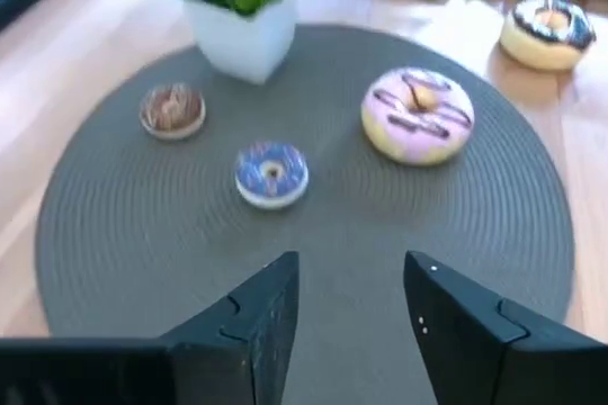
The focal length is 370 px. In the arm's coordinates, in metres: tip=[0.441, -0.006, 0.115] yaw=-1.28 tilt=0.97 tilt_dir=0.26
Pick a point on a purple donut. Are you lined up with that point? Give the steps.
Purple donut: at (271, 173)
Where the gripper would land, going straight down: (332, 362)
Offset right in the picture: about -0.041 m
Offset up in the picture: about 0.119 m
Picture right, in the arm's axes = (cos(yaw), sin(yaw)) = (cos(-1.28), sin(-1.28)) = (0.287, -0.958)
Picture up, in the arm's axes = (-sin(yaw), cos(yaw)) = (0.958, 0.287)
Move = offset right * picture right + offset up * picture up = -0.041 * (0.287, -0.958) + 0.119 * (0.958, 0.287) = (0.102, 0.073) m
Target = tip + move = (0.441, -0.006) + (0.102, 0.073) = (0.543, 0.067) m
Distance to move = sqrt(0.102^2 + 0.073^2) = 0.125 m
Lined up (within 0.02 m)? 0.125 >= 0.02, so no
